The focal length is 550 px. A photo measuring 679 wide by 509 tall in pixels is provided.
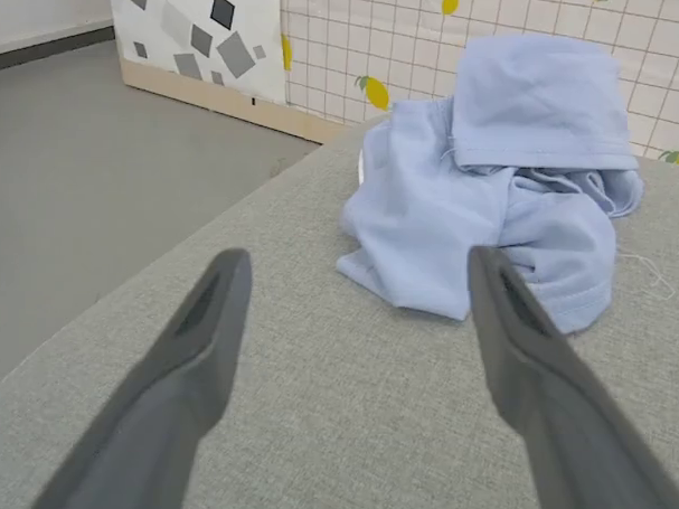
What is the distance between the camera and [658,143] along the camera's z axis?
902mm

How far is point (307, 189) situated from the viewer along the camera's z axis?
16.70 inches

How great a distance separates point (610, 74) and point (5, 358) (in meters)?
0.809

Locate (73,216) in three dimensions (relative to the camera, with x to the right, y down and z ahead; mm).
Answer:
(-515, -76, 1048)

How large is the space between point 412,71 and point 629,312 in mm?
862

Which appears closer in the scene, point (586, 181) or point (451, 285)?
point (451, 285)

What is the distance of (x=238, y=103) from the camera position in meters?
1.341

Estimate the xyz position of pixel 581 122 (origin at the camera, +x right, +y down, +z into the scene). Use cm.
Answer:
(14.8, -8.1, 32.7)

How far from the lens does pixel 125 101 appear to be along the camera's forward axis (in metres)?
1.482

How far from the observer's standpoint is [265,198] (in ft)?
1.369

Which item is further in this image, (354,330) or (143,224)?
(143,224)

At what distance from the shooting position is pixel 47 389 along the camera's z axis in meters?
0.275

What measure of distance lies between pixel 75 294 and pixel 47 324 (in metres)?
0.073

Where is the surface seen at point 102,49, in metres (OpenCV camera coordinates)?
(-0.814, -0.707, 1.822)

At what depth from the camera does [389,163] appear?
1.063ft

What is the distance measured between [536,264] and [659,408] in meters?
0.086

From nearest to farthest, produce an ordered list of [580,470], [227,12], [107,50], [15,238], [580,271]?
1. [580,470]
2. [580,271]
3. [15,238]
4. [227,12]
5. [107,50]

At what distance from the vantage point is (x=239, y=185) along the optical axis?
1.141 metres

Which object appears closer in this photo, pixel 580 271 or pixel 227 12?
pixel 580 271

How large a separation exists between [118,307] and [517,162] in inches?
10.00

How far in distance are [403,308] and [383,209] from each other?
6.0 centimetres

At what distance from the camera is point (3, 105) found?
144.5cm

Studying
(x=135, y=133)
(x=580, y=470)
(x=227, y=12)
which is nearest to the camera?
(x=580, y=470)
